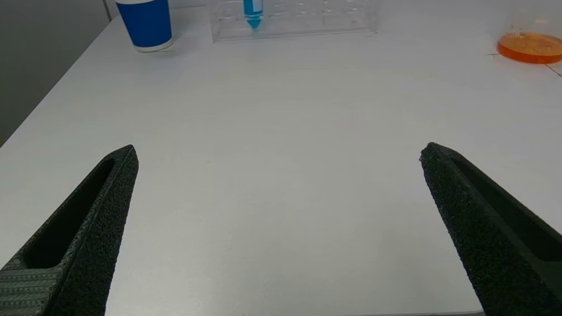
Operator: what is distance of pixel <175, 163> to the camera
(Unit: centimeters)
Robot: 32.2 centimeters.
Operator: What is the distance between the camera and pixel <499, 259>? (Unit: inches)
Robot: 3.3 inches.
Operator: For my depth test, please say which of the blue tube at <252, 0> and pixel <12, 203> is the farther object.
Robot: The blue tube at <252, 0>.
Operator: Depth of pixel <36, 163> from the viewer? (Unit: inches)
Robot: 13.0 inches.
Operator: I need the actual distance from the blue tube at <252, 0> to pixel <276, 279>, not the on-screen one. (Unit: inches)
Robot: 16.1 inches.
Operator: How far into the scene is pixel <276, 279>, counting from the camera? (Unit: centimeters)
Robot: 23.3 centimeters.
